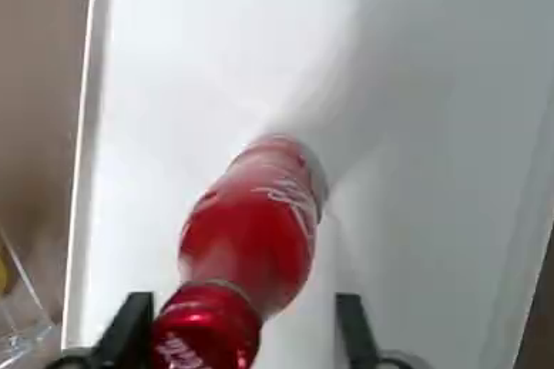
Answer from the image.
- Would a person carrying the white rectangular tray at (x=417, y=36) over to the red plastic cola bottle have to move it toward the right or the left side of the photo?
= left
- With the red plastic cola bottle as the fixed target, is the white rectangular tray at (x=417, y=36) moved down or up in the image?
= down
- Relative to the white rectangular tray at (x=417, y=36), is the red plastic cola bottle closer to or farther from the camera?
= closer
